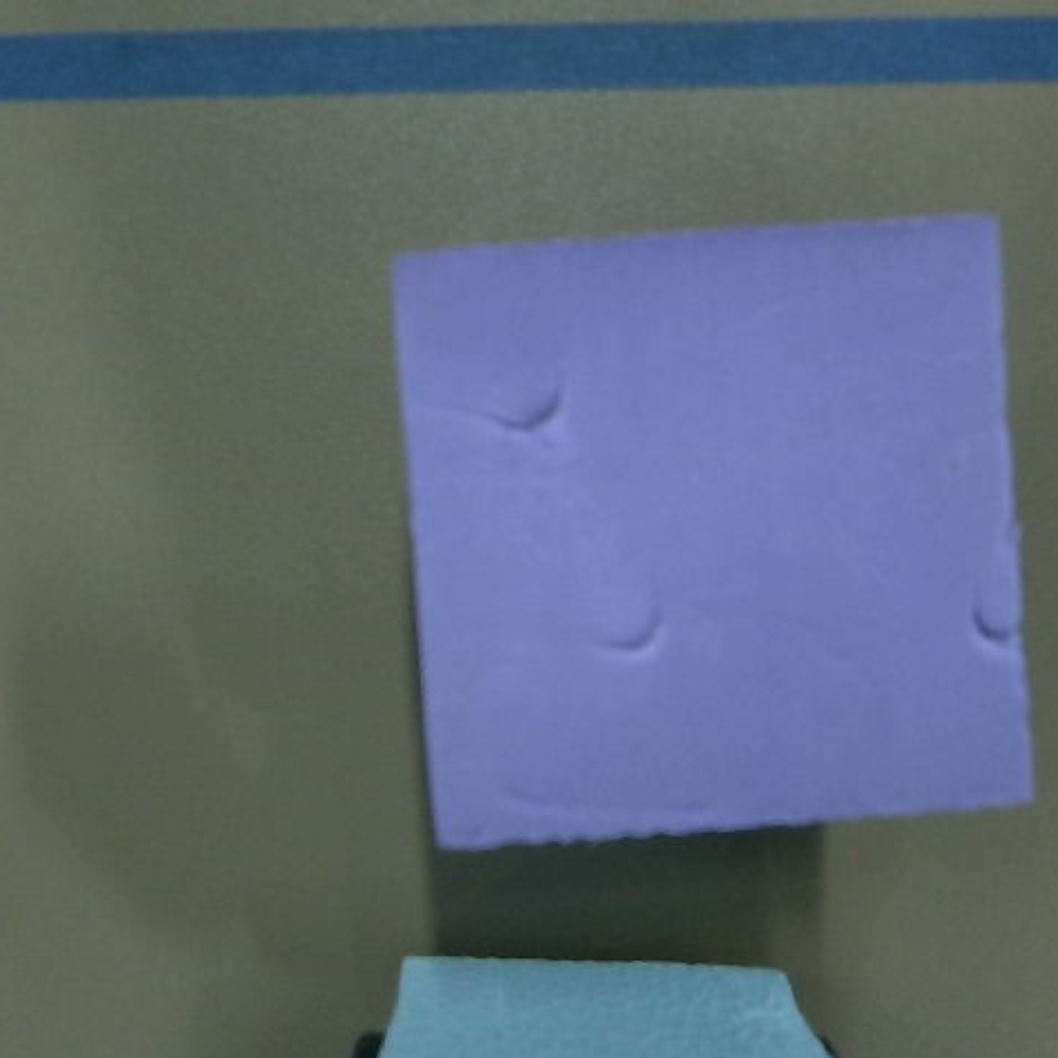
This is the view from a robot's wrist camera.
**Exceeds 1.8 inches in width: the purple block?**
Yes.

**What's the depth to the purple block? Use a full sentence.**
From where the picture was taken, the purple block is about 4.0 inches away.

